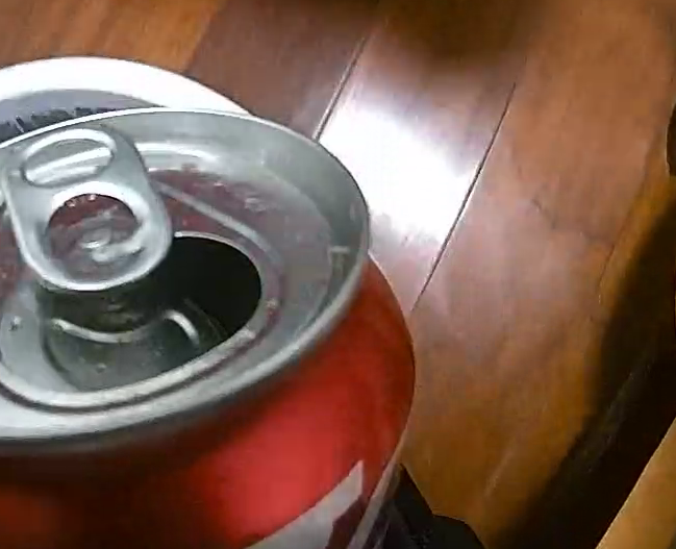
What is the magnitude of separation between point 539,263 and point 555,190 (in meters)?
0.057

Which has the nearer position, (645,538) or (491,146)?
(645,538)

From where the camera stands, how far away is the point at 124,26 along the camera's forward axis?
1.635 ft

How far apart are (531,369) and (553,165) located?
0.504 ft

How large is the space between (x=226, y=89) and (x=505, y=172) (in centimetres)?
22.7

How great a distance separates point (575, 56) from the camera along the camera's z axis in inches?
18.88

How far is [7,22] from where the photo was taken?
1.654 feet

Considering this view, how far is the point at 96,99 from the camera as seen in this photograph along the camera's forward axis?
21.9 cm

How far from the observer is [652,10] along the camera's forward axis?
0.479m

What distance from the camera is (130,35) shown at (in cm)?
49.8

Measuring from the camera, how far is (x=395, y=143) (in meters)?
0.483

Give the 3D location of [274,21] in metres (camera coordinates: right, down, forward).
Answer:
(-0.044, -0.204, 0.492)

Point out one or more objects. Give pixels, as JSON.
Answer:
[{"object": "red drink can", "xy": [142, 417]}]

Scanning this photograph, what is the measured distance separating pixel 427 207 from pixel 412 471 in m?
0.196

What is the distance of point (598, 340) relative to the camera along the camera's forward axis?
0.469 meters

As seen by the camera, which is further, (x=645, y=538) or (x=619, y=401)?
(x=619, y=401)

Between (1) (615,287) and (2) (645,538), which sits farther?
(1) (615,287)

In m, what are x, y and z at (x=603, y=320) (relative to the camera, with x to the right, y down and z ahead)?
(0.209, 0.033, 0.470)
